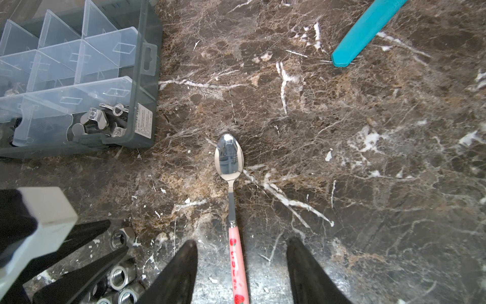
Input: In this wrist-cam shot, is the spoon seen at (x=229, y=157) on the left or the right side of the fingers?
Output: Confirmed: left.
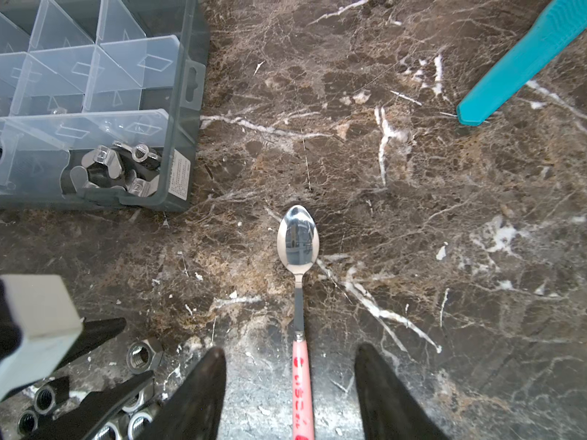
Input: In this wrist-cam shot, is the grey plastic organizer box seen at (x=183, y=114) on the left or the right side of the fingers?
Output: Confirmed: left.
